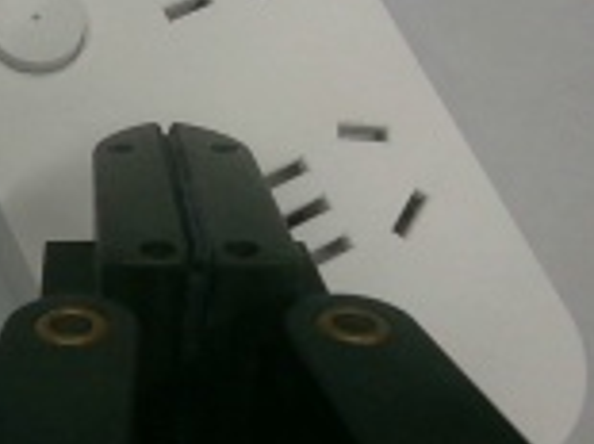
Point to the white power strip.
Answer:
[216,21]

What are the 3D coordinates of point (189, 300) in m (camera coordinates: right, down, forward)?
(-0.010, 0.008, 0.080)

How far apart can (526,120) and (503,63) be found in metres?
0.012

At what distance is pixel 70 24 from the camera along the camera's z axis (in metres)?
0.118

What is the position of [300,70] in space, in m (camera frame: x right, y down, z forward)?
(0.000, -0.023, 0.129)

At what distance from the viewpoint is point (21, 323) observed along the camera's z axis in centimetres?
7.2

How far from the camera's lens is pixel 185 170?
0.316ft

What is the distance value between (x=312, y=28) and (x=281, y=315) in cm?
6.3

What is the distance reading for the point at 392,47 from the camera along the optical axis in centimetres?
13.5

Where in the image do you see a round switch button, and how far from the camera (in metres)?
[36,24], 0.116 metres

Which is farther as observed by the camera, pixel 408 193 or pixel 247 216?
pixel 408 193

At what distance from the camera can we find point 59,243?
9.1 centimetres

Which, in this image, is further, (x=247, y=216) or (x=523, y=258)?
(x=523, y=258)

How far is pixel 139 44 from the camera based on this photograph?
12.2 cm

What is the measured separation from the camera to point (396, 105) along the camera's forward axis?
0.132 metres

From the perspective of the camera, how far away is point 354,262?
124 millimetres

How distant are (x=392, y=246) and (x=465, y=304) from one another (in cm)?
1.3
